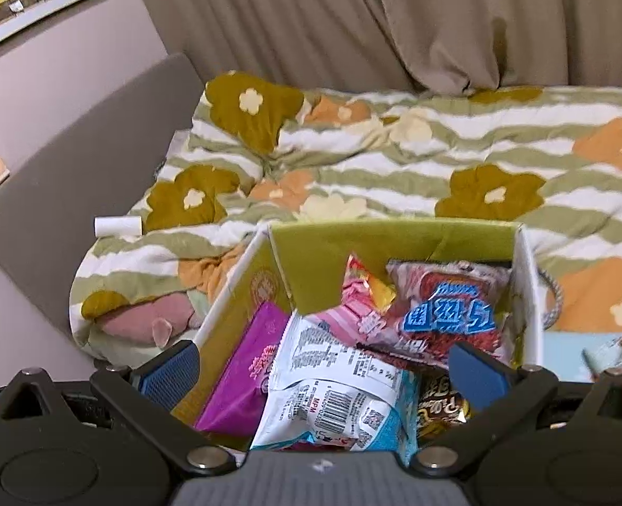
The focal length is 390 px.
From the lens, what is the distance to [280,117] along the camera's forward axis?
1.133m

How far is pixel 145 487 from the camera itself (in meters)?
0.047

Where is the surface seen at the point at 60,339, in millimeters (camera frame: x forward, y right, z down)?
(1104, -855, 289)

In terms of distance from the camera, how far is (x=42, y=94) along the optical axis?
1.029 m

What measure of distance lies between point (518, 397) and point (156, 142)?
57.47 inches

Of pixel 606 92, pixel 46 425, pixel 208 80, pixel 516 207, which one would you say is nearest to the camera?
pixel 46 425

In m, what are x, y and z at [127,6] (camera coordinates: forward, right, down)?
(1.301, -0.800, -1.067)

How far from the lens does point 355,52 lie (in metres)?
1.304

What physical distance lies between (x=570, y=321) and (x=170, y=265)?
799 mm

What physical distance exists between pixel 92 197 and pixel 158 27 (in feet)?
2.928

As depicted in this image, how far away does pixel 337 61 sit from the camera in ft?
4.428

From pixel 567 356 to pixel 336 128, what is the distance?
3.088 feet

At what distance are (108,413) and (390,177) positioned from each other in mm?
920

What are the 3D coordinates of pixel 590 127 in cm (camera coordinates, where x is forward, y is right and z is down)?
(78.6, 72.7, -33.3)

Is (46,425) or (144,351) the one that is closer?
(46,425)

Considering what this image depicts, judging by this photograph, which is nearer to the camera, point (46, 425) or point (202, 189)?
point (46, 425)

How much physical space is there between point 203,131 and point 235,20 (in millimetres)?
561

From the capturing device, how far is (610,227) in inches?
23.39

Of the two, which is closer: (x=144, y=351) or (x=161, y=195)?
(x=144, y=351)

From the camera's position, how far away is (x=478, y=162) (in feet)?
2.864

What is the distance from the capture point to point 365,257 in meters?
0.365

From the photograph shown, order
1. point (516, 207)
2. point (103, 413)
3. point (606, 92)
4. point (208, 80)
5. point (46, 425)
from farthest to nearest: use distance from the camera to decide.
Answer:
point (208, 80) → point (606, 92) → point (516, 207) → point (103, 413) → point (46, 425)

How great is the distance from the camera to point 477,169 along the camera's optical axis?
0.848 meters
